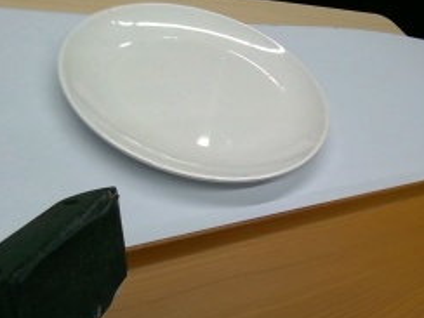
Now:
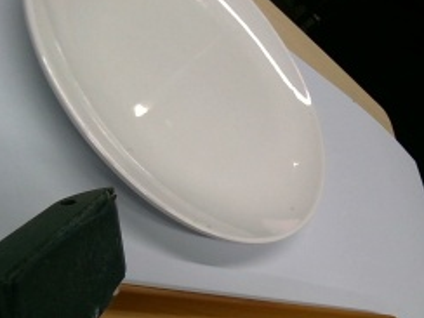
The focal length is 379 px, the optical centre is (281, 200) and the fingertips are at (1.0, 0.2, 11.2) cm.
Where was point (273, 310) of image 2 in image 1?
[324, 209]
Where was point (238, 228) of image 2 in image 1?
[270, 167]
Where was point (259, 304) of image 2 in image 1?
[309, 208]
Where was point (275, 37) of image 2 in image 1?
[235, 23]
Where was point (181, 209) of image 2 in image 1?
[221, 173]
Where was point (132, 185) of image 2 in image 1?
[178, 172]
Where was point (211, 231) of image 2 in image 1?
[249, 178]
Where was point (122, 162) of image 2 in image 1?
[166, 162]
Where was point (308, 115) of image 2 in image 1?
[288, 61]
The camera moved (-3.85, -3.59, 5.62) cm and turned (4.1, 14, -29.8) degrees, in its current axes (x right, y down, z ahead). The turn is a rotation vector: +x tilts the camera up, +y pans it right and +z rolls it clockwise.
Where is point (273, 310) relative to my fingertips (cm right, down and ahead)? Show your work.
Match in image 1: (324, 209)
Lens distortion: small
Without the rotation = (324, 209) rotated by (-4.1, -14, 29.8) degrees = (218, 232)
Parallax in y = 232 − 310 = -78 px
Pixels from centre = 232 − 200 = 32 px
Depth = (focal length × move down − pixels from centre × move ahead) / parallax = (379 × (-3.59) − 32 × 5.62) / (-78) = (-1360.61 − 179.84) / (-78) = -1540.45 / (-78) = 19.7 cm
Right of the camera = (x − centre x) × depth / focal length = (273 − 281) × 19.7 / 379 = -0.4 cm
Down from the camera = (y − centre y) × depth / focal length = (310 − 200) × 19.7 / 379 = 5.7 cm
Offset = (right, down, depth) − fingertips = (-0.4, 5.7, 19.7) − (1.0, 0.2, 11.2) = (-1.4, 5.5, 8.5) cm
Between the fingers? no
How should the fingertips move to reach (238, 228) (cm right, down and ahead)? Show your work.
Match in image 1: (270, 167)
Lens distortion: small
Without the rotation = (270, 167) rotated by (-4.1, -14, 29.8) degrees = (191, 167)
Parallax in y = 167 − 228 = -61 px
Pixels from centre = 167 − 200 = -33 px
Depth = (focal length × move down − pixels from centre × move ahead) / parallax = (379 × (-3.59) − (-33) × 5.62) / (-61) = (-1360.61 − (-185.46)) / (-61) = -1175.15 / (-61) = 19.3 cm
Right of the camera = (x − centre x) × depth / focal length = (238 − 281) × 19.3 / 379 = -2.2 cm
Down from the camera = (y − centre y) × depth / focal length = (228 − 200) × 19.3 / 379 = 1.4 cm
Offset = (right, down, depth) − fingertips = (-2.2, 1.4, 19.3) − (1.0, 0.2, 11.2) = (-3.2, 1.2, 8.1) cm
Between the fingers? no
